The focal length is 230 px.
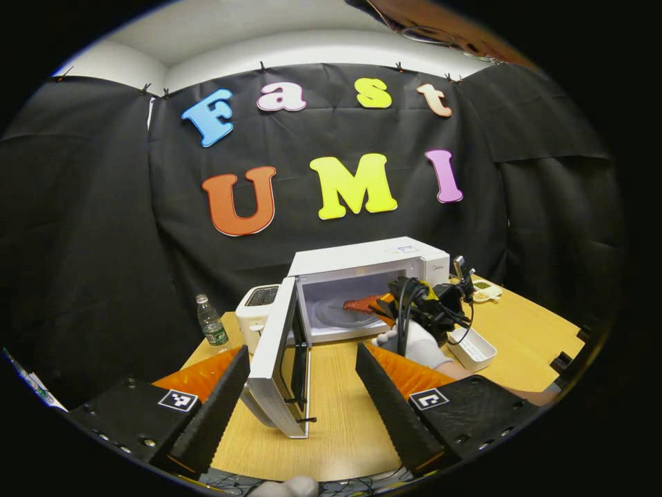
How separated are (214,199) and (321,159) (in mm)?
475

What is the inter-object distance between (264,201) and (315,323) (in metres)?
0.552

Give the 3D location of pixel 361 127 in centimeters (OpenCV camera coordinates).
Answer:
(15.3, -61.6, 85.1)

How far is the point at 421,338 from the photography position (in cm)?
26.0

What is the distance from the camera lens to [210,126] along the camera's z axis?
2.371 ft

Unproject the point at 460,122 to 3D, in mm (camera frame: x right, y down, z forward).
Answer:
(723, -761, 846)

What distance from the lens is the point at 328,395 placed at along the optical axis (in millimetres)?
363

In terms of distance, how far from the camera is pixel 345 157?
0.863 metres

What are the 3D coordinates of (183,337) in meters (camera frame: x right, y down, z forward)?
(-0.634, 0.444, 0.734)

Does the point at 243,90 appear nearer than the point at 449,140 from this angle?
Yes

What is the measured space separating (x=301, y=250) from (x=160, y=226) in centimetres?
61.3

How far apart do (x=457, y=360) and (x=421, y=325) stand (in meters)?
0.248

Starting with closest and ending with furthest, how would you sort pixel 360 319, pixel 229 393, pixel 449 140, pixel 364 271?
pixel 229 393
pixel 364 271
pixel 360 319
pixel 449 140

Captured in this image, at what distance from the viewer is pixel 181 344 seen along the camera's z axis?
0.712 m

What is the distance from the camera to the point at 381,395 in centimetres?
9.0

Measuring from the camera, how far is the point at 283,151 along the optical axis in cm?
81.4

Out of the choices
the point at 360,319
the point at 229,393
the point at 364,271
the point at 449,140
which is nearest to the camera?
the point at 229,393

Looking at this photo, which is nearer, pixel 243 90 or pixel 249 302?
pixel 249 302

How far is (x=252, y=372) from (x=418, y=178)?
100.0 cm

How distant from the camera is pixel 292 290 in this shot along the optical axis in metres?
0.420

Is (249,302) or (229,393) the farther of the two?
(249,302)

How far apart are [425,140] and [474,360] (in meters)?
1.033

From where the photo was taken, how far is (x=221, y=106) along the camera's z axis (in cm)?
70.9
